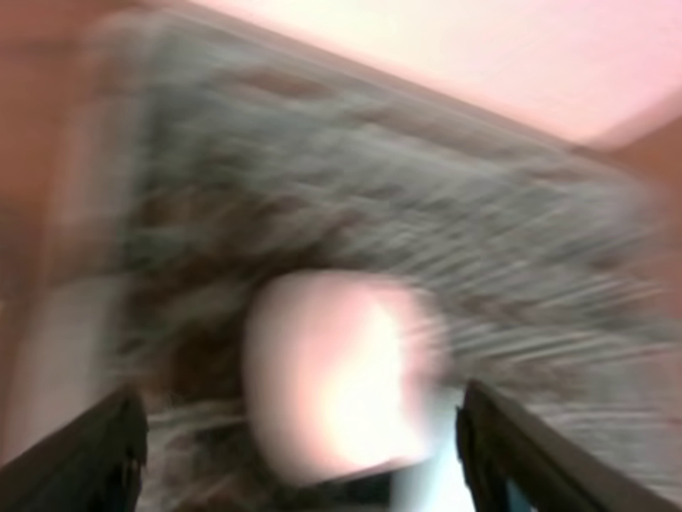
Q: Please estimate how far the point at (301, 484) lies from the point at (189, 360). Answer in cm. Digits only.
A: 10.1
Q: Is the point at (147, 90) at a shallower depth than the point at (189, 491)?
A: No.
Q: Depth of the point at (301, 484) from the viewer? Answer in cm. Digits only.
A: 27.6
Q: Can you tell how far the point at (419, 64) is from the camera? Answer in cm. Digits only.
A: 44.8
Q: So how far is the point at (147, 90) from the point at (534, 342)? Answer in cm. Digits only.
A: 37.3
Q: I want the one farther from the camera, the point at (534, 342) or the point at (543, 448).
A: point at (534, 342)
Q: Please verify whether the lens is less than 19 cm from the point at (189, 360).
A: No.
